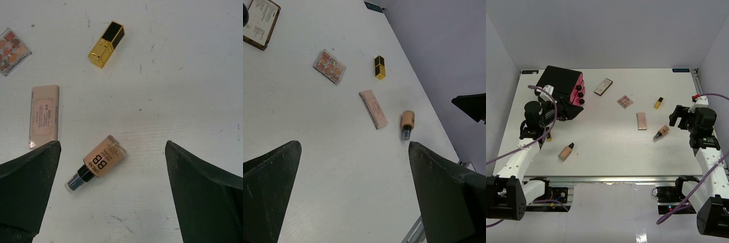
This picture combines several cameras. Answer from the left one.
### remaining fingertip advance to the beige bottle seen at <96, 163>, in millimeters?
Approximately 46 mm

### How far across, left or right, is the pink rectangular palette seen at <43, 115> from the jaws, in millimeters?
Left: 119 mm

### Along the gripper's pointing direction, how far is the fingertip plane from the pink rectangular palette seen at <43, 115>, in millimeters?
Approximately 131 mm

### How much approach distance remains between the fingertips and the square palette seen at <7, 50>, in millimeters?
Approximately 254 mm

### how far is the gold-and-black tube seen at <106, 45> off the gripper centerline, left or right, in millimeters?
Left: 19 mm

